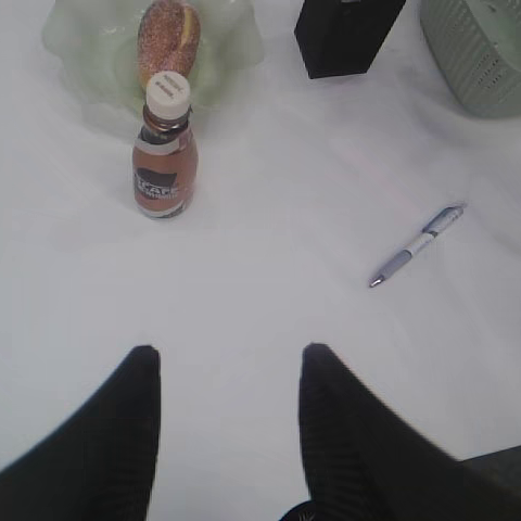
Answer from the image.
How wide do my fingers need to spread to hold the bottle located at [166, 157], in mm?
49
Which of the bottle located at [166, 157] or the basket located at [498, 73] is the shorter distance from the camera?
bottle
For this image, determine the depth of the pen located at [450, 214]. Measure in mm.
555
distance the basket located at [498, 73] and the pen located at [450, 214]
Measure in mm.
149
